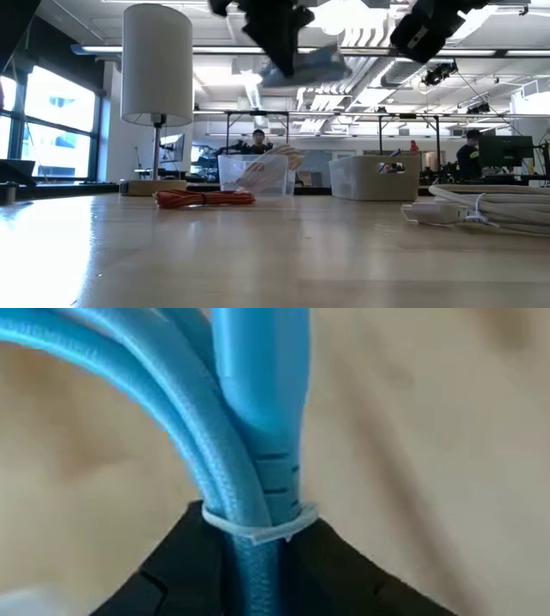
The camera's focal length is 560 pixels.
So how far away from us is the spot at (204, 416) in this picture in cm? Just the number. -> 8.4
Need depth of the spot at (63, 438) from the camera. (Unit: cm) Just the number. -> 28.4
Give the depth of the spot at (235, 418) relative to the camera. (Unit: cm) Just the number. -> 8.7
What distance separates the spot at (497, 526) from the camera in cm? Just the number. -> 25.6
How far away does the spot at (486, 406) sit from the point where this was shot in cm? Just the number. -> 24.8
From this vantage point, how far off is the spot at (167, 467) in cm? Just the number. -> 27.7
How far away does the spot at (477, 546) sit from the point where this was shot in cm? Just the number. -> 25.8
